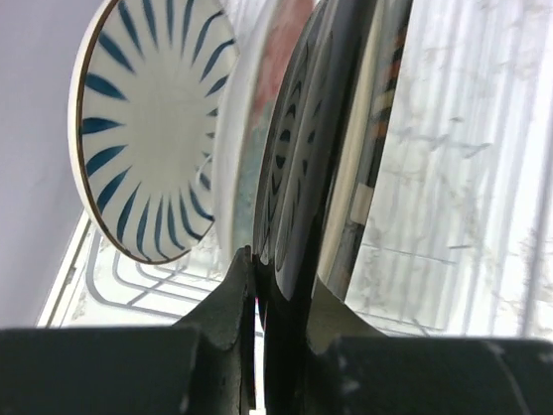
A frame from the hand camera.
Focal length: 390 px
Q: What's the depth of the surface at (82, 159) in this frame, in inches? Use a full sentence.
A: The surface at (82, 159) appears at a camera distance of 8 in.
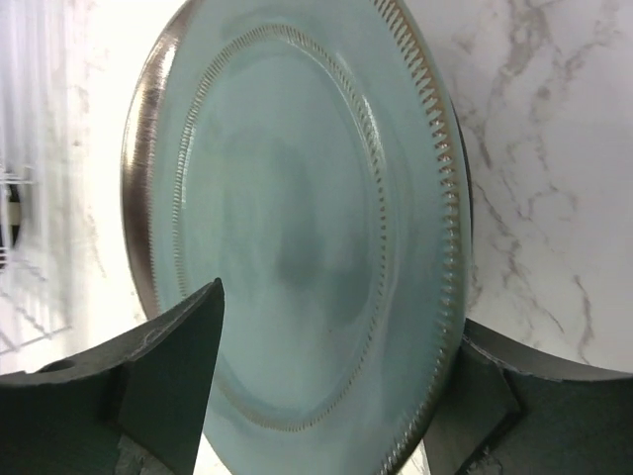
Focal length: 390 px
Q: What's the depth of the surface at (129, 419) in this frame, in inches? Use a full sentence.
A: The surface at (129, 419) appears at a camera distance of 3 in.
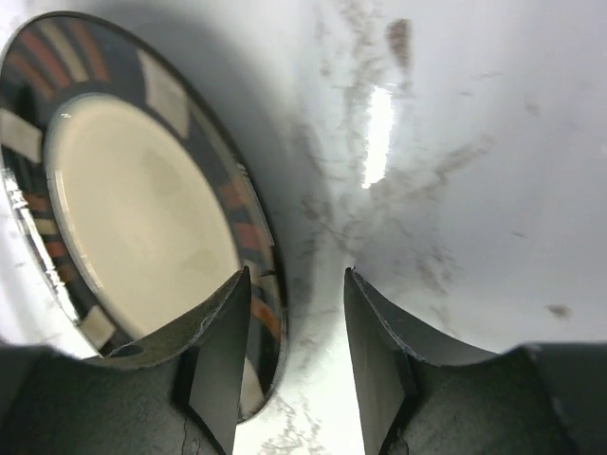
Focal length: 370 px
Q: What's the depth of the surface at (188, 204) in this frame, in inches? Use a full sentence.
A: The surface at (188, 204) appears at a camera distance of 7 in.
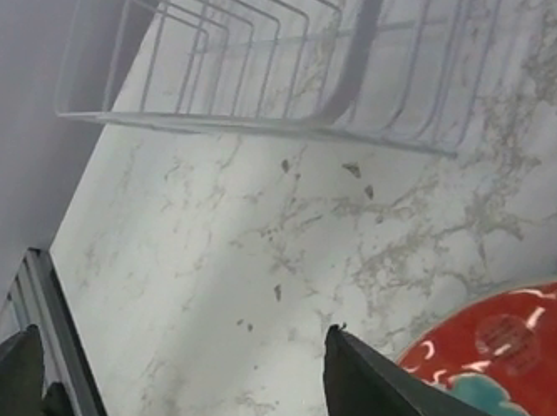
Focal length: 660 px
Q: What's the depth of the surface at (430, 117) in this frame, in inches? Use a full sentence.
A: The surface at (430, 117) appears at a camera distance of 14 in.
